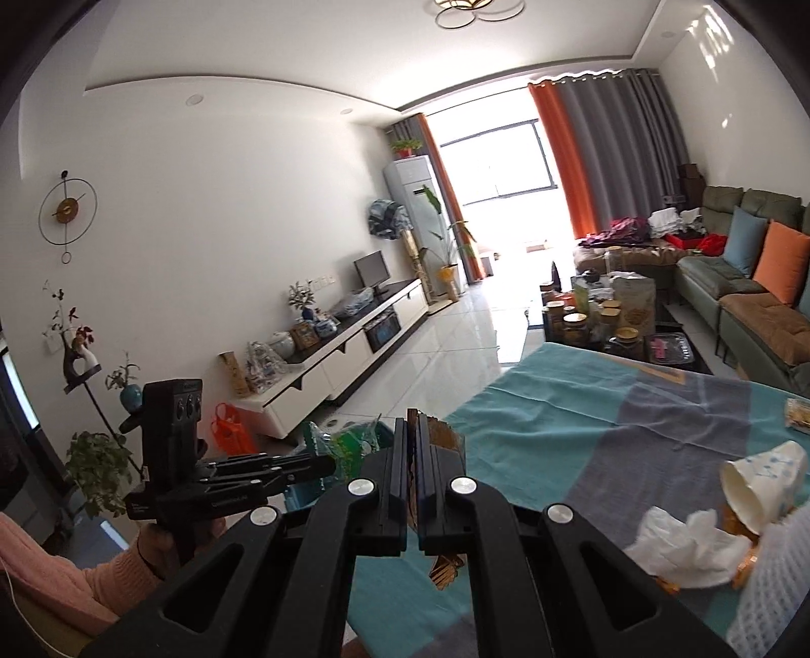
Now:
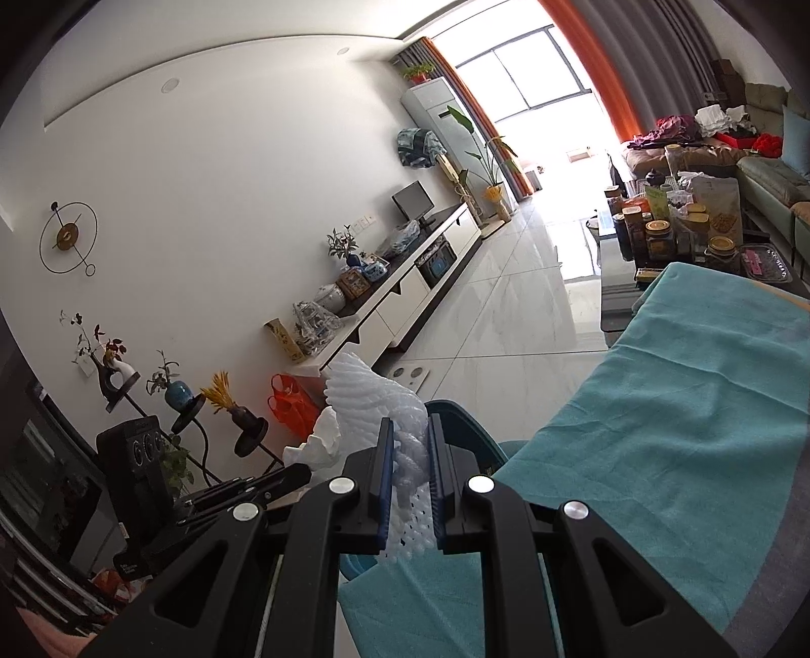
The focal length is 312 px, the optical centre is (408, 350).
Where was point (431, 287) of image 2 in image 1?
[373, 352]
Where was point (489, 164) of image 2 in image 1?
[449, 245]
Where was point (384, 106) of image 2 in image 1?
[367, 173]
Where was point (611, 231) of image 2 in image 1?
[540, 321]
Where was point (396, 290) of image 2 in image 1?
[342, 348]
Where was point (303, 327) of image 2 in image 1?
[253, 365]
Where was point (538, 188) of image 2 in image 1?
[489, 273]
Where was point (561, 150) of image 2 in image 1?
[520, 240]
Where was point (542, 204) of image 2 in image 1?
[490, 290]
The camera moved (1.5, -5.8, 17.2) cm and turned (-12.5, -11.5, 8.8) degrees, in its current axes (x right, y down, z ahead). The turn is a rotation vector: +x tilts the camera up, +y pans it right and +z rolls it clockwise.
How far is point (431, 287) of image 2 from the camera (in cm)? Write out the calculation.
Same point in image 1: (373, 352)
Lens distortion: small
Without the rotation = (373, 352) rotated by (12.5, 11.5, -8.8) degrees = (431, 284)
Disparity in y = 284 - 287 = -3 px, too small to triangulate
Estimated depth ≈ 215.6 cm
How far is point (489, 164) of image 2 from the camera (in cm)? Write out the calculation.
Same point in image 1: (449, 245)
Lens distortion: too large to triangulate
Estimated depth ≈ 275.7 cm
